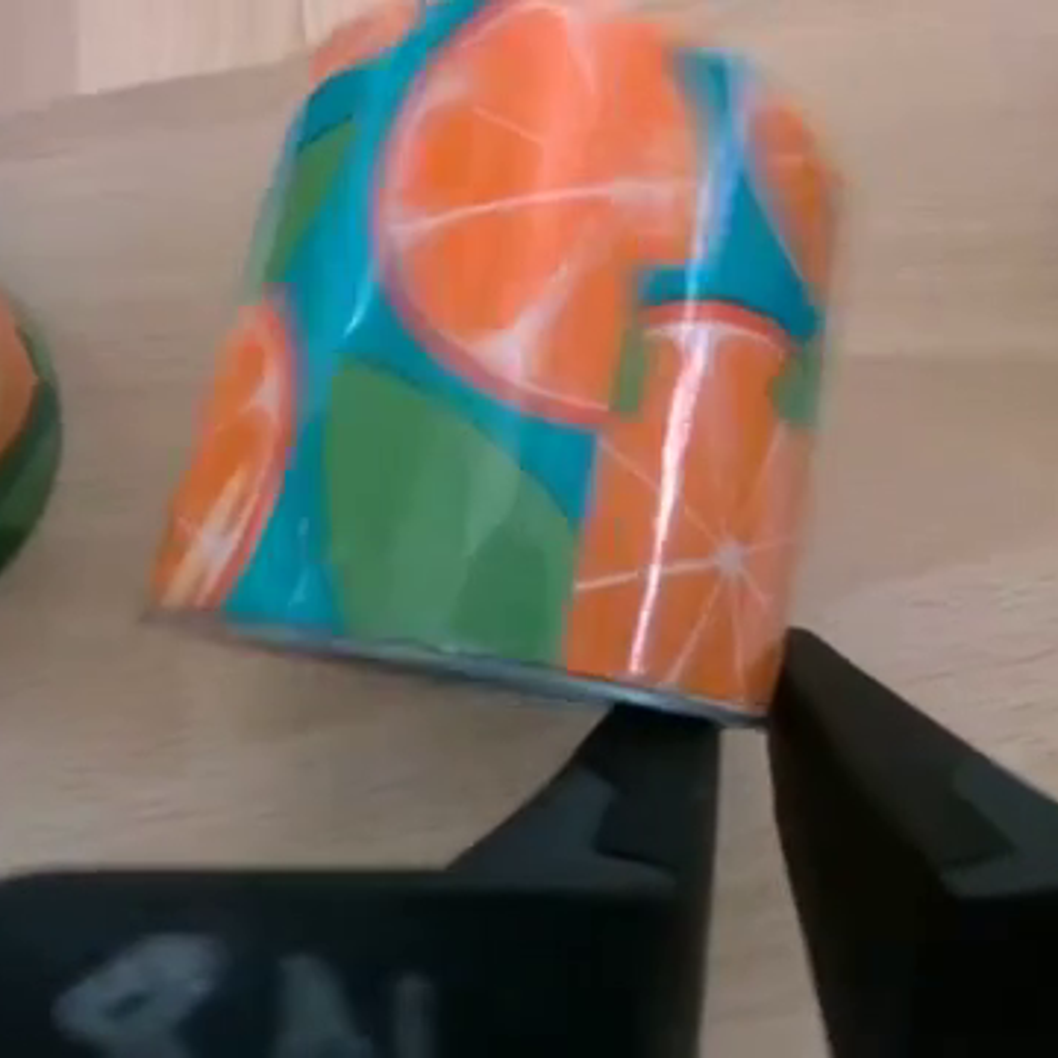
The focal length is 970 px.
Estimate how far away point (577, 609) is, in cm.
7.4
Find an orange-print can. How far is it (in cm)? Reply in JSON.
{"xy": [489, 501], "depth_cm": 7.3}
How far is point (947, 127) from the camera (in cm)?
15.6
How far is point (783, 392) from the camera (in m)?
0.086
